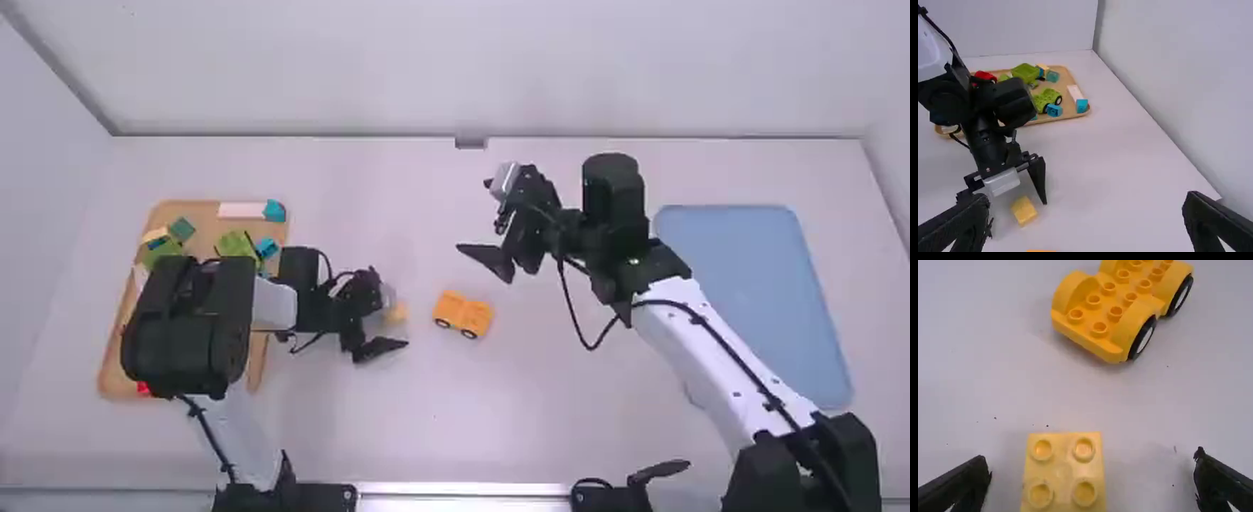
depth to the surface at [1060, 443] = 87mm
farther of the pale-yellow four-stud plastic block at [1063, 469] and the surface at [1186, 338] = the surface at [1186, 338]
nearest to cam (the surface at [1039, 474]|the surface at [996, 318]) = the surface at [1039, 474]
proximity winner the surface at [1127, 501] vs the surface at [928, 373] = the surface at [1127, 501]
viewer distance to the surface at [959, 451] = 106mm
